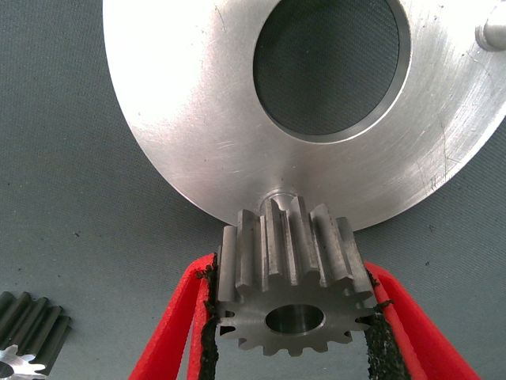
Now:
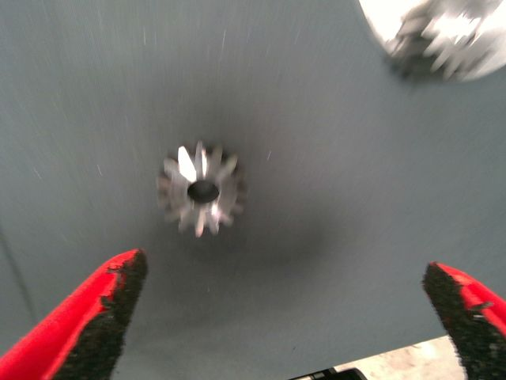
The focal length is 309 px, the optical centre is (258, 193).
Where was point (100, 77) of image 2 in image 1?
out of view
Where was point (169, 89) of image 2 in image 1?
out of view
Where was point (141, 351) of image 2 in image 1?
out of view
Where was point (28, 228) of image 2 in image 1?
out of view
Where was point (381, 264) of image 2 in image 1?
[263, 369]
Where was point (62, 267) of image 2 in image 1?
out of view
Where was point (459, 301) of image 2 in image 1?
on the gripper
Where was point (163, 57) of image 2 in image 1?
out of view
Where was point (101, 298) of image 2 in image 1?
on the gripper
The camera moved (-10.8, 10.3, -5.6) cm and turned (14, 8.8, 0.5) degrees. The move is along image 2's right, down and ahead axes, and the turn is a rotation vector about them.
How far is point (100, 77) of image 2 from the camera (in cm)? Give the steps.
Match in image 1: out of view, so can't triangulate
Depth by eye ≈ 14.1 cm
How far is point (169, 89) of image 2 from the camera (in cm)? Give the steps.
Match in image 1: out of view, so can't triangulate
Depth by eye ≈ 14.9 cm
